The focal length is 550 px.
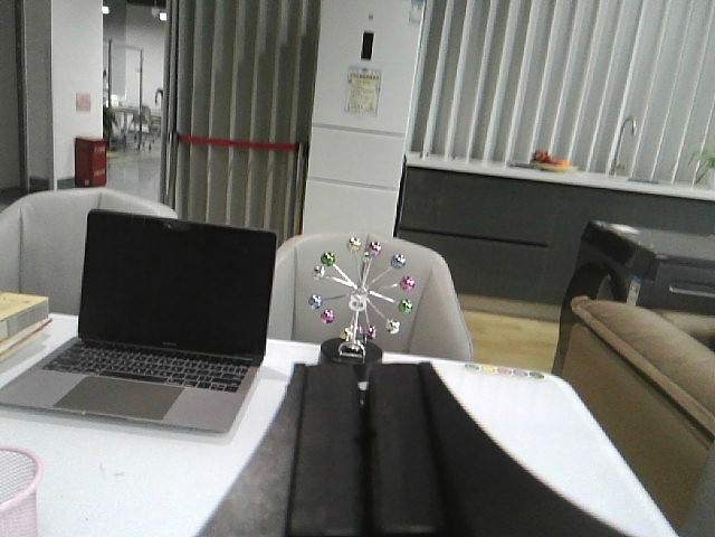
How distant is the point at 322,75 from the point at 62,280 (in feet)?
7.682

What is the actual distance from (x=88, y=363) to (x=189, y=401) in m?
0.182

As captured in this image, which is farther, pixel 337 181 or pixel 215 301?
pixel 337 181

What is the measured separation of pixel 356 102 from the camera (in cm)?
325.5

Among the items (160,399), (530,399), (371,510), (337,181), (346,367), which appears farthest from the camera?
(337,181)

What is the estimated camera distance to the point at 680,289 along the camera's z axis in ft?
5.723

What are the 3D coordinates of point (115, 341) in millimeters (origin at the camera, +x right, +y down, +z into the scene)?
(-376, 135, 874)

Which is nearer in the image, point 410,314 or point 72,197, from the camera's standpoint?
point 410,314

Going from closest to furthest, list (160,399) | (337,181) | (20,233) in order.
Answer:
(160,399) → (20,233) → (337,181)

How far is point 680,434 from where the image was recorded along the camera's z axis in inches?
46.01

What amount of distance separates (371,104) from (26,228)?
7.678 ft

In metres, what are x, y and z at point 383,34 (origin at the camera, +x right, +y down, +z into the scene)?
(0.169, -1.256, 3.139)

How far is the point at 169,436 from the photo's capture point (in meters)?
0.667

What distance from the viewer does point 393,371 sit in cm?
11.6

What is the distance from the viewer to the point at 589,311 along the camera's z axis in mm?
1672

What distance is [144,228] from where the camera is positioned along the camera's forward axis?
863 millimetres

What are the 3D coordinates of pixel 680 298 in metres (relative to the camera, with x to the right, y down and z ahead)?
(1.030, 0.133, 1.748)

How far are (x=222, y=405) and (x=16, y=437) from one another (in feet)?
0.765

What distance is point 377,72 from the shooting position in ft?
10.477

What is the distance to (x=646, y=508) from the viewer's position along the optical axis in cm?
63.5

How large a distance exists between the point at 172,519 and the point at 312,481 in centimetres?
53.8

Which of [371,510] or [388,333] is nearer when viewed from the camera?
[371,510]

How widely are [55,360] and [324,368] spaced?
811 millimetres
